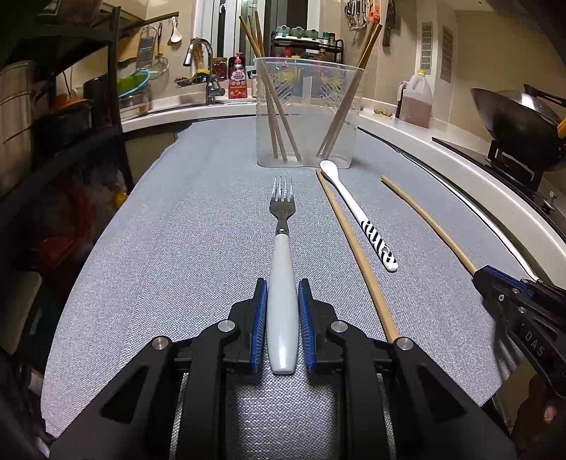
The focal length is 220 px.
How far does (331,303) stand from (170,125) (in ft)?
2.578

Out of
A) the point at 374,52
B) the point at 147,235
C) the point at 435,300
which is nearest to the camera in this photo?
the point at 435,300

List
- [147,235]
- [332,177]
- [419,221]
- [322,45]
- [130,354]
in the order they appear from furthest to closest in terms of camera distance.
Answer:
[322,45]
[332,177]
[419,221]
[147,235]
[130,354]

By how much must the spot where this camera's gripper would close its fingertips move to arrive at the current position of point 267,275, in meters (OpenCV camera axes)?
(-0.011, -0.004, 0.013)

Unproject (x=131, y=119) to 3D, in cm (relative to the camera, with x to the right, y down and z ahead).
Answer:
(-76.6, -55.6, 78.7)

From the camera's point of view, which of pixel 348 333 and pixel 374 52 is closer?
pixel 348 333

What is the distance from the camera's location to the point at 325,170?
272 millimetres

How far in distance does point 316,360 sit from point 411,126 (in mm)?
760

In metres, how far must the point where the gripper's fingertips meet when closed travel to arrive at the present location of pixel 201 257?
0.066

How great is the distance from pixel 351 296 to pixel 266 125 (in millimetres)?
240

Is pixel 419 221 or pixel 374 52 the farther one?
pixel 374 52

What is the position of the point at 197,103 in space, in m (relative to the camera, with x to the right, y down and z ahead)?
(-0.505, -0.735, 1.043)

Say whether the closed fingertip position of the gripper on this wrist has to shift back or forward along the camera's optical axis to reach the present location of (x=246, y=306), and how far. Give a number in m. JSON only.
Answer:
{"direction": "back", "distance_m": 0.034}

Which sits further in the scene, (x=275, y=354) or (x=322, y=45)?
(x=322, y=45)

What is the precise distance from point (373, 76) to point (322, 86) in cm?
78.4

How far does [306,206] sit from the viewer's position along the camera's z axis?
21.5 centimetres

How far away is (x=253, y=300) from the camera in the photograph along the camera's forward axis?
0.101 metres

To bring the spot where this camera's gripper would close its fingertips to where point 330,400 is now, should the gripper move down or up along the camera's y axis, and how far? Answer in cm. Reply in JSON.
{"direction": "down", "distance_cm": 4.7}

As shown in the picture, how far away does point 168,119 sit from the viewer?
615 mm

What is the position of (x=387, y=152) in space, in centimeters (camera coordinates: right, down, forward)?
(22.0, -16.4, 40.3)

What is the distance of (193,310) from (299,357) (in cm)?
6.7

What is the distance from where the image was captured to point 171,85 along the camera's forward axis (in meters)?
0.946

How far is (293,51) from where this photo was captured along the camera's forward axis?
91.4 centimetres

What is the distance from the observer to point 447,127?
28.51 inches

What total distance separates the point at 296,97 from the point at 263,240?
0.200 metres

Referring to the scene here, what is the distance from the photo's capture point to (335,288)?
0.445 ft

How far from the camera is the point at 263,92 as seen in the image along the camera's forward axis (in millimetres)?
240
